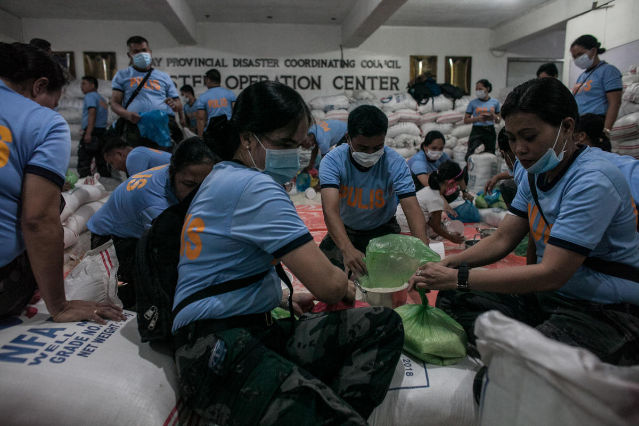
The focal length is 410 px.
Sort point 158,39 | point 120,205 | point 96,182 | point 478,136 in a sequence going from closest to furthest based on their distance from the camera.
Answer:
point 120,205, point 96,182, point 478,136, point 158,39

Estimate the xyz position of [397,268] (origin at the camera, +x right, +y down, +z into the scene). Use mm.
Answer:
(321, 229, 1693)

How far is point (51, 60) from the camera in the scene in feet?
4.72

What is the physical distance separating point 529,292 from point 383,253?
1.85 feet

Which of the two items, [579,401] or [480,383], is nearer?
[579,401]

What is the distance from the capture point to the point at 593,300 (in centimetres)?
129

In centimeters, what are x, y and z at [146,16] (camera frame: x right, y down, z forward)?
(-322, -367, 767)

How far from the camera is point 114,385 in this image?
112 cm

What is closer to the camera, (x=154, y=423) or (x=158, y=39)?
(x=154, y=423)

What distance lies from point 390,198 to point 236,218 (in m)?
1.47

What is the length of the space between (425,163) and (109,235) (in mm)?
3099

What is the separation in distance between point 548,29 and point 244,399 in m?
8.48

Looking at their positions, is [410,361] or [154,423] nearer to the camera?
[154,423]

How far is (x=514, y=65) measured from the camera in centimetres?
913

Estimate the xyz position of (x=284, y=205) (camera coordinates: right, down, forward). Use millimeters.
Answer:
(-91, -20, 1067)

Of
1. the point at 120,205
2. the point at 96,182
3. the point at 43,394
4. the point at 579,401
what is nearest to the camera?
the point at 579,401

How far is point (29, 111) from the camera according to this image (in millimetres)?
1283

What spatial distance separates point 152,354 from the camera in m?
1.27

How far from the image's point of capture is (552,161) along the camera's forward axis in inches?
51.1

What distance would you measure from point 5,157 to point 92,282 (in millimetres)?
604

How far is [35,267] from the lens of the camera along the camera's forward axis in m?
1.28

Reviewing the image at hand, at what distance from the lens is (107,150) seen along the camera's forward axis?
320cm

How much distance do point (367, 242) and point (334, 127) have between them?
8.94 ft
